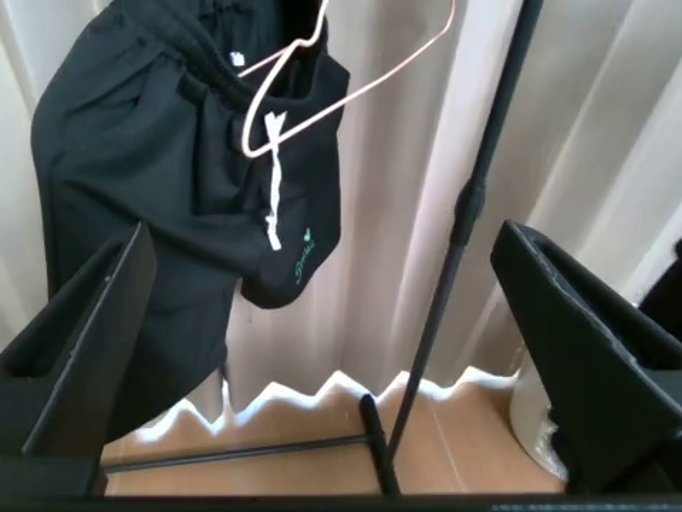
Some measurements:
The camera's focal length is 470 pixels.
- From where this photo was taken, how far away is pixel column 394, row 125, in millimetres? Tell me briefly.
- Relative to the camera, pixel column 394, row 125 sits at a depth of 811 millimetres.
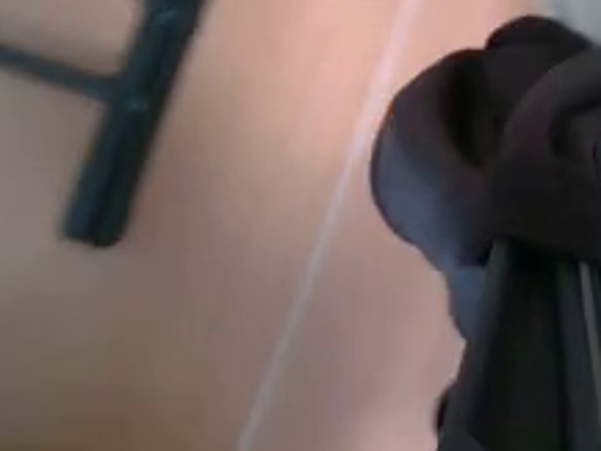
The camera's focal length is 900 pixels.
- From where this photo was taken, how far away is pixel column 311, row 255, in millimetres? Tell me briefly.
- Relative to the camera, pixel column 311, row 255 sits at a depth of 745 millimetres.
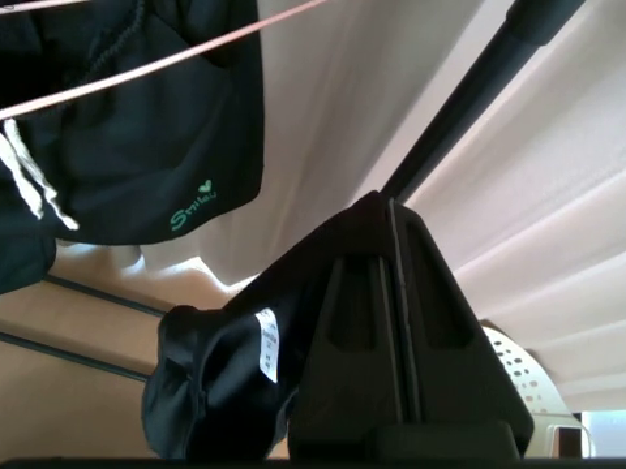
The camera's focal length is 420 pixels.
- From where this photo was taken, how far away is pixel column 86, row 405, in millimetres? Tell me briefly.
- Relative to the camera, pixel column 86, row 405 sits at a depth of 1090 millimetres.
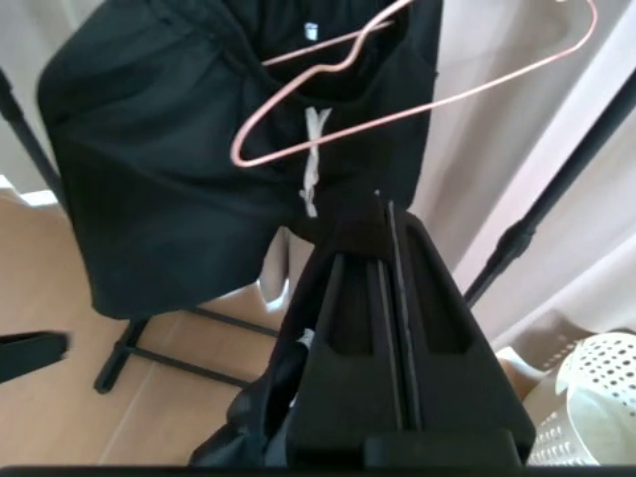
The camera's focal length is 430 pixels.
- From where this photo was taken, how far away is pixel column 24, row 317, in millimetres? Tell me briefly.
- Relative to the camera, pixel column 24, row 317 sits at a depth of 1308 millimetres.
